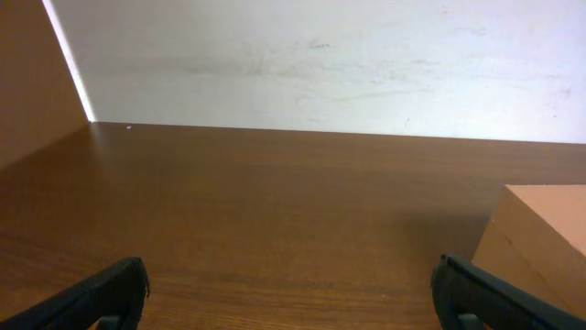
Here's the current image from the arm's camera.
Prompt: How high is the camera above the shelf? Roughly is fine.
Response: about 25 cm

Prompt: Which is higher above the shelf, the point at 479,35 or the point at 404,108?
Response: the point at 479,35

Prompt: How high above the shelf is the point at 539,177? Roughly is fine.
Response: about 0 cm

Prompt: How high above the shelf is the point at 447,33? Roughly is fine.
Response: about 19 cm

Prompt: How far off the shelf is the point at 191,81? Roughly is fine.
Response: about 10 cm

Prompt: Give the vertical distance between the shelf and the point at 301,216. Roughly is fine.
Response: about 0 cm

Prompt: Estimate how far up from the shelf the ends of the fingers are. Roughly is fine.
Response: about 17 cm

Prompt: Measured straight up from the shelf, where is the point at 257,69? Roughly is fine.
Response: about 12 cm

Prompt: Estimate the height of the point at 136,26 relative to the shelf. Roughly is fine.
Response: about 20 cm

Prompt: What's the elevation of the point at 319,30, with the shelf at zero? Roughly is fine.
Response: about 19 cm

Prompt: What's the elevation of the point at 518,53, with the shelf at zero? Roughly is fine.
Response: about 16 cm

